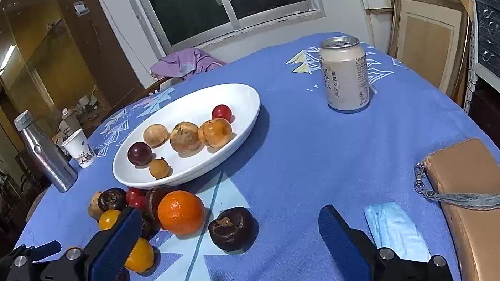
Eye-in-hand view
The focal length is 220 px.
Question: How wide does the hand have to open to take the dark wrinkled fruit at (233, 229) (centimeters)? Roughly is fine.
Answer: 4 centimeters

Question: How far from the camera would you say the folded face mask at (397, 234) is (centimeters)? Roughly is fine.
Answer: 11 centimeters

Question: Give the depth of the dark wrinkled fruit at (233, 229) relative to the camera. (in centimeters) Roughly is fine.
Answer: 17 centimeters

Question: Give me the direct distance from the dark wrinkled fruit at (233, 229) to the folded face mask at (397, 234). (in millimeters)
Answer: 129 millimeters

